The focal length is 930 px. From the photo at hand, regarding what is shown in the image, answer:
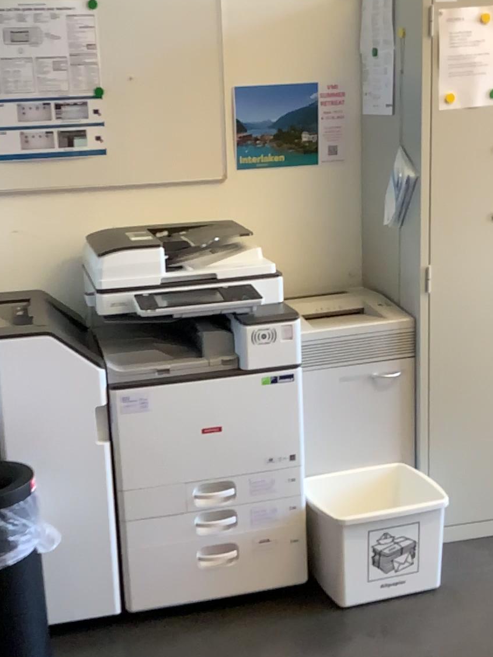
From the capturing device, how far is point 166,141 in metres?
3.22

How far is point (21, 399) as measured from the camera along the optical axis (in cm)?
262

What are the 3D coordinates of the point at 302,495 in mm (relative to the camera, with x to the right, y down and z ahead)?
(175, 523, 2918)

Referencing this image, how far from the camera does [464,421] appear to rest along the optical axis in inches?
127

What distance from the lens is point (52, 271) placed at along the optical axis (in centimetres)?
324

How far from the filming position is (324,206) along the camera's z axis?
3433 millimetres

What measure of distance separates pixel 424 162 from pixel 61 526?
1.58m

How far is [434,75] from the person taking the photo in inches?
113

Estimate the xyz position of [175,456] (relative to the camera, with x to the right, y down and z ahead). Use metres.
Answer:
(-0.21, 0.38, 2.77)

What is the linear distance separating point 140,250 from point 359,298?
93 cm

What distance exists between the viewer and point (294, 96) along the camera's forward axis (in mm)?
3306

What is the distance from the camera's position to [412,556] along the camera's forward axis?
2941 millimetres

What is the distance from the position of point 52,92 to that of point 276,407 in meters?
1.30

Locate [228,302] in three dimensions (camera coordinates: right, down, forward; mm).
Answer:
(-56, -78, 2796)

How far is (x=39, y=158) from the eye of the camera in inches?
123
